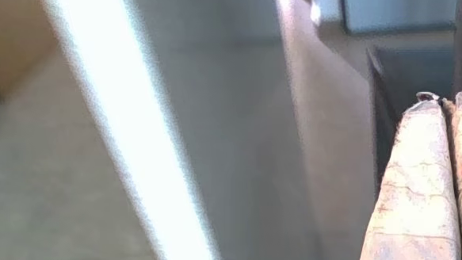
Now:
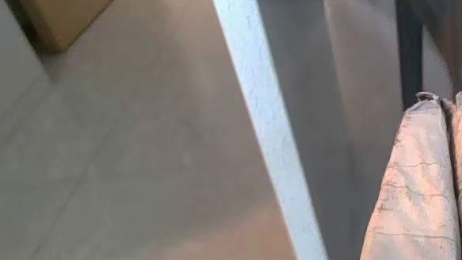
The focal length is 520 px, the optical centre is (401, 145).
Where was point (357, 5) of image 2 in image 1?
[329, 56]
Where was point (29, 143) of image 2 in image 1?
out of view
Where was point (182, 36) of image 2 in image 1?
hidden
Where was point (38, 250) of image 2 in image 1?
out of view
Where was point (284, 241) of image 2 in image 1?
out of view
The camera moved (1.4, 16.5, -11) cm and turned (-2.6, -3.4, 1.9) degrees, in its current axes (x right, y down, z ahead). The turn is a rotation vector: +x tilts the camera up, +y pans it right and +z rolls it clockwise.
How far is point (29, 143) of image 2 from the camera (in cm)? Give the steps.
In image 1: out of view, so can't triangulate
Depth ≈ 150.2 cm
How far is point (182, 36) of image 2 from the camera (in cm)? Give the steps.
In image 1: hidden, so can't triangulate
Depth ≈ 200.7 cm
